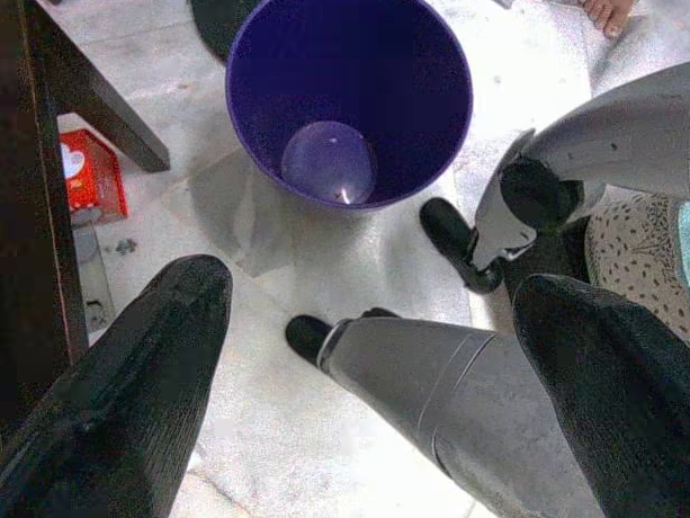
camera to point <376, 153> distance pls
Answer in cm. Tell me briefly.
The picture puts point <376, 153> at a depth of 76.1 cm.
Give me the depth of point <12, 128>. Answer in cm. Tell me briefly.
Point <12, 128> appears at a camera distance of 33.8 cm.
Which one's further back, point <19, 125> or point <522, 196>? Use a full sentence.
Depth comparison of point <19, 125> and point <522, 196>: the farther is point <522, 196>.
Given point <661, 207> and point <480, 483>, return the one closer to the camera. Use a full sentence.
Of point <661, 207> and point <480, 483>, the shallower in depth is point <480, 483>.
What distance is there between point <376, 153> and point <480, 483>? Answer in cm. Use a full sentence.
Measured in 3D, the distance from point <376, 153> to point <480, 483> is 63.0 cm.
